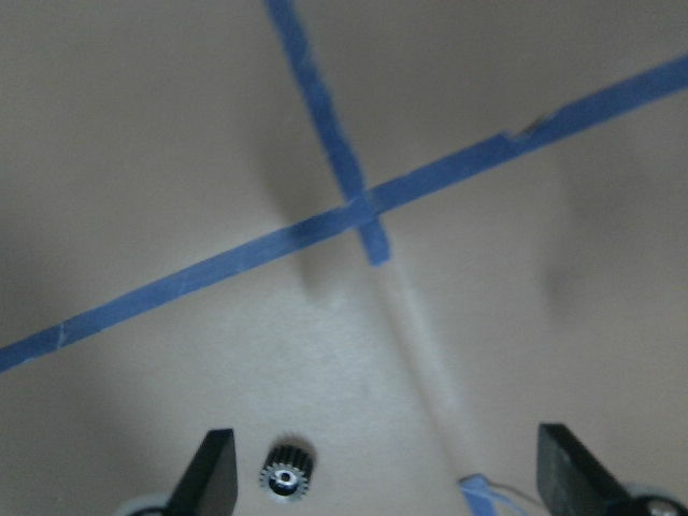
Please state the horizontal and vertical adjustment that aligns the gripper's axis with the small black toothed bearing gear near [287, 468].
left 37 mm, down 39 mm
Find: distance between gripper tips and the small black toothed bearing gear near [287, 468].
74 mm
